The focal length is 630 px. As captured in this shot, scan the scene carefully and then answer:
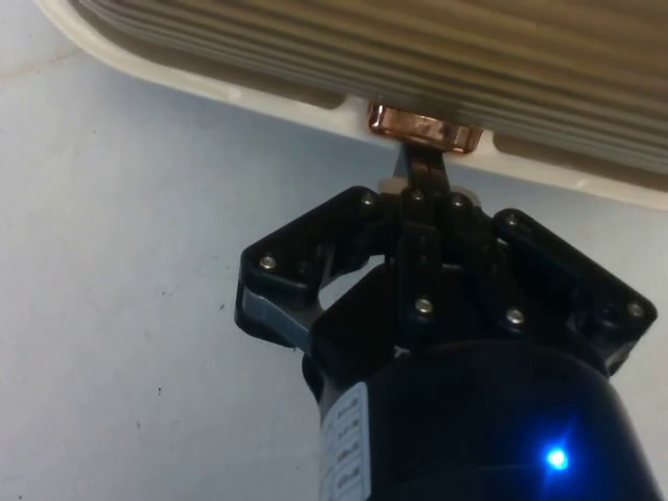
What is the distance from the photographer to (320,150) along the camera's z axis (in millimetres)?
394

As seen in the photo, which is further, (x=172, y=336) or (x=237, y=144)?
(x=172, y=336)

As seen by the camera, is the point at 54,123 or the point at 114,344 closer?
the point at 54,123

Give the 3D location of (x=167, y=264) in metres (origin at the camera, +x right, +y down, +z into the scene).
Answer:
(-0.111, 0.002, 0.421)

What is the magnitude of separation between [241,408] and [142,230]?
0.474 ft

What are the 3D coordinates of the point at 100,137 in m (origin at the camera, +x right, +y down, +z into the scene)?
(-0.145, -0.077, 0.395)

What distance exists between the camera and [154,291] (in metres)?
0.427

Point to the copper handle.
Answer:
(423, 127)

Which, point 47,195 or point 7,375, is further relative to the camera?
point 7,375

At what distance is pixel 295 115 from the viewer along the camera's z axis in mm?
259

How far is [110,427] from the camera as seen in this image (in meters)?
0.462

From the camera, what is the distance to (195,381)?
1.471 feet

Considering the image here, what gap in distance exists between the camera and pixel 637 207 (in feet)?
1.307

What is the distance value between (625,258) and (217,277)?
26.5 centimetres

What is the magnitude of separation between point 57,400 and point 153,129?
8.22 inches

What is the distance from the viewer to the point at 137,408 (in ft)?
1.498

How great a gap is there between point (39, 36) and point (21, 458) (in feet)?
0.984

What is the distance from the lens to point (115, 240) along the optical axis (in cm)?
41.6
